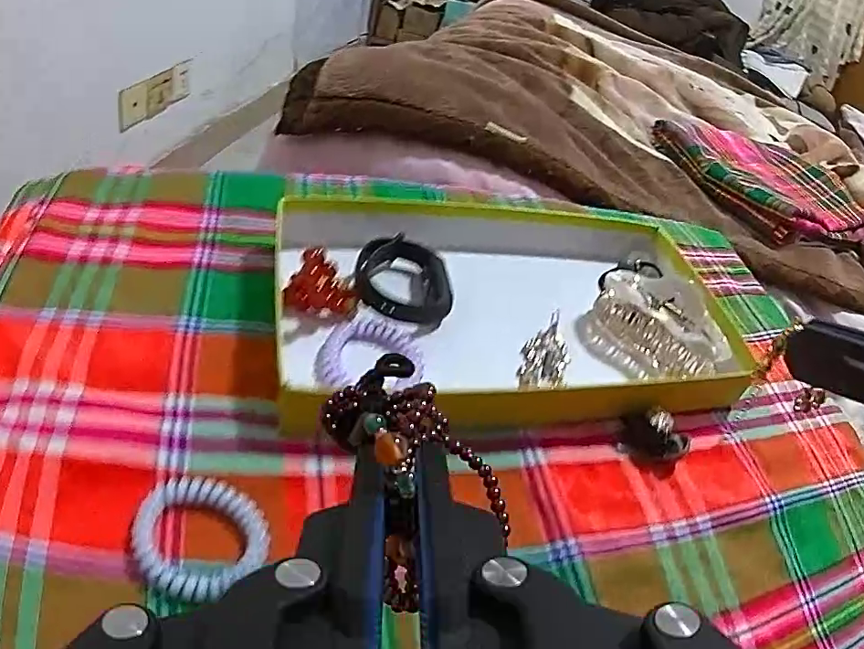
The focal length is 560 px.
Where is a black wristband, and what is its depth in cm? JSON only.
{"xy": [377, 254], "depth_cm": 31.9}
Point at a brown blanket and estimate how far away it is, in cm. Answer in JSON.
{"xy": [509, 90], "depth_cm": 58.2}
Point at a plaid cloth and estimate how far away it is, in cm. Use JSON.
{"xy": [103, 353], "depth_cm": 25.4}
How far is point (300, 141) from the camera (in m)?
0.514
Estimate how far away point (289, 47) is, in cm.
159.8
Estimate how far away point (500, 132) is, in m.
0.501
